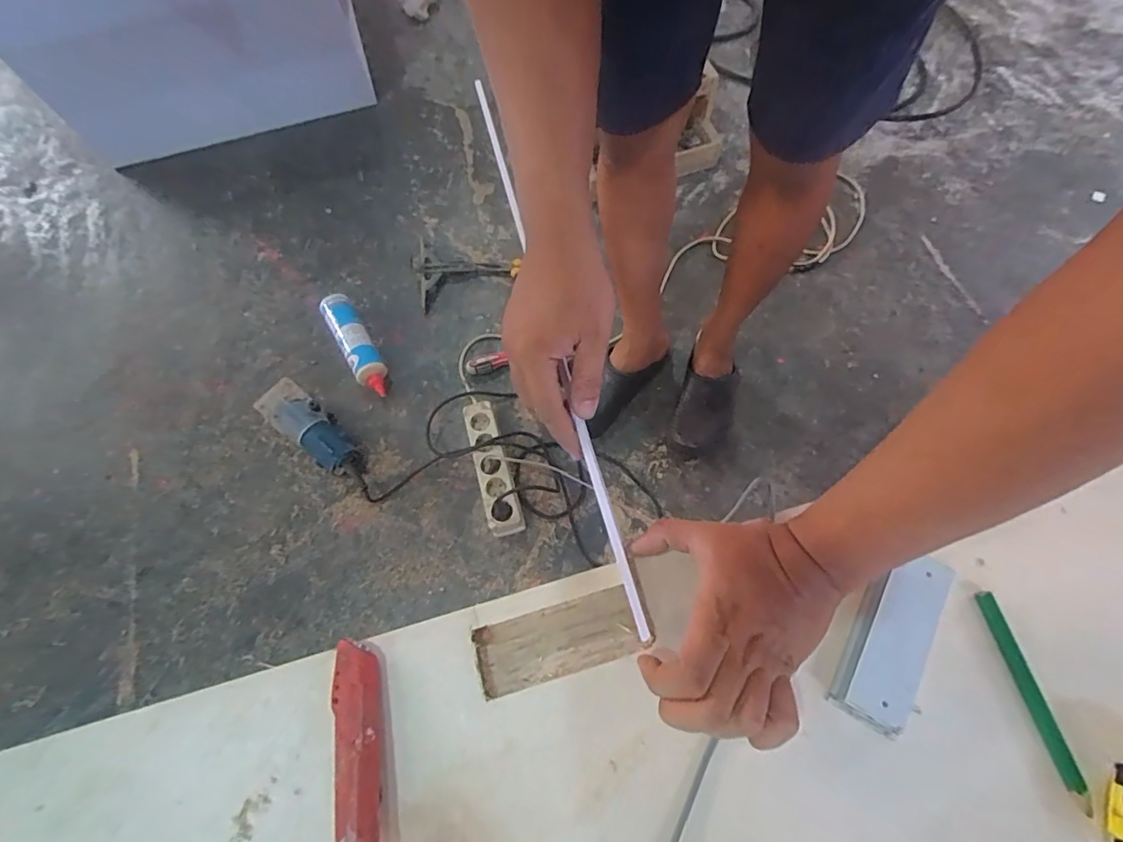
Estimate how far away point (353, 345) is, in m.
1.077
